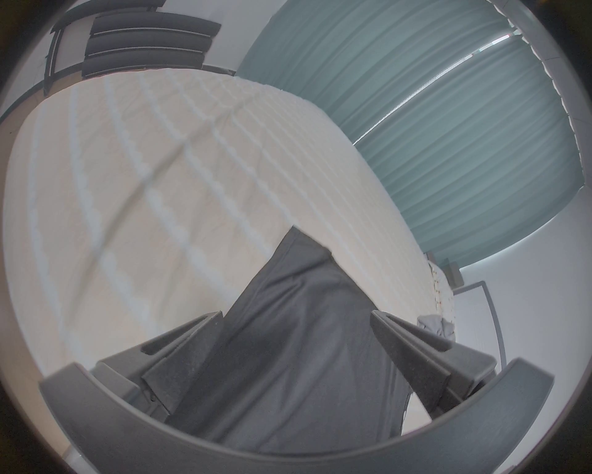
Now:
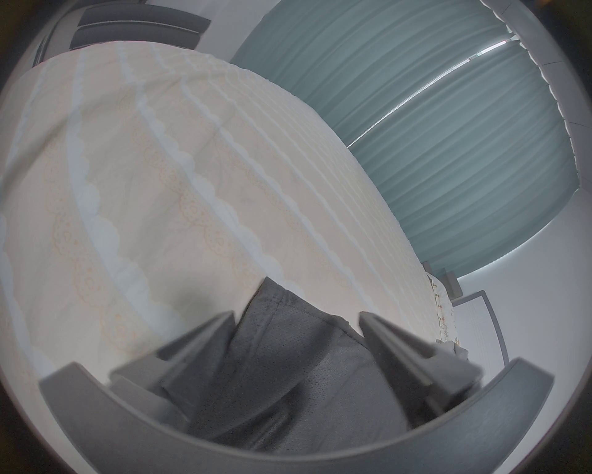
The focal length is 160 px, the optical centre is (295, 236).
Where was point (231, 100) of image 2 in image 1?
[262, 124]
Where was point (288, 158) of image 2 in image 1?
[301, 165]
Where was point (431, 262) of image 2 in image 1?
[434, 252]
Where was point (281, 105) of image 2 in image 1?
[294, 117]
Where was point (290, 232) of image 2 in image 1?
[303, 208]
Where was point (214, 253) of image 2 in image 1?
[271, 213]
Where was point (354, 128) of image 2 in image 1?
[361, 124]
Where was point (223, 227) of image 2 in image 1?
[274, 203]
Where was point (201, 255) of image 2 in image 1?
[267, 214]
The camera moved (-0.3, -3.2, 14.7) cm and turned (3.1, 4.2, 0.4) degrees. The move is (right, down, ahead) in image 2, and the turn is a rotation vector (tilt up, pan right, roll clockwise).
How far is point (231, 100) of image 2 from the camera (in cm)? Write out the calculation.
Same point in image 1: (262, 124)
Lens distortion: too large to triangulate
Depth by eye ~ 20.3 cm
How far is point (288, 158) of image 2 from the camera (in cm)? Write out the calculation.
Same point in image 1: (301, 165)
Lens distortion: small
Without the rotation = (301, 165) rotated by (-3.1, -4.2, -0.4) degrees = (289, 175)
Parallax in y = 175 - 158 = 17 px
Pixels from centre = 175 - 236 = -61 px
Depth = (focal length * move down - pixels from centre * move ahead) / parallax = (160 * (-3.2) - (-61) * 14.7) / 17 = (-512 - (-896.7)) / 17 = 384.7 / 17 = 22.6 cm
